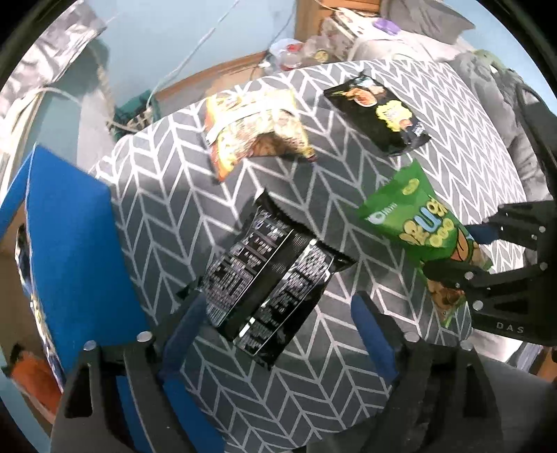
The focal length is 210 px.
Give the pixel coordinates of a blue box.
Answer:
(70, 251)

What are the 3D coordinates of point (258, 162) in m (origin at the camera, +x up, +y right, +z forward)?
(0.064, -0.017, 0.185)

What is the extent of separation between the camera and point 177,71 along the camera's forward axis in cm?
85.1

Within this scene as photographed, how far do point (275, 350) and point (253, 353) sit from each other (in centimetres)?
1.8

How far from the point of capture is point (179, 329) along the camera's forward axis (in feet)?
0.245

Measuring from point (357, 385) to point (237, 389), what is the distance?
0.113 m

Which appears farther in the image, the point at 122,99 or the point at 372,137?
the point at 122,99

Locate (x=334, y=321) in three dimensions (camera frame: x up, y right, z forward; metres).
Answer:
(-0.074, 0.048, 0.165)

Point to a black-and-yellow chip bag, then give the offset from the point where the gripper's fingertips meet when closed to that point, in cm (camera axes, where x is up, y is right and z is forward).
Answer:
[379, 115], offset (14.9, 9.9, 3.5)

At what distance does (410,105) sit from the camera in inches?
7.93

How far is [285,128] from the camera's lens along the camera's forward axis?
155 millimetres

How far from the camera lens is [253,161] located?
18.5 cm

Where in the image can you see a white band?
(259, 107)

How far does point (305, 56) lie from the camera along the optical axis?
76.8cm

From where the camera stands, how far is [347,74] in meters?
0.205

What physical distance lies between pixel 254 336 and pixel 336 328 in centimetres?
7.0

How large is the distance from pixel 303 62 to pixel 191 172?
1003 mm

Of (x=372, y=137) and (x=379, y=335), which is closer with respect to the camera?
(x=379, y=335)

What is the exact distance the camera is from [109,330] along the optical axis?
112 millimetres

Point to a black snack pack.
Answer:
[272, 275]
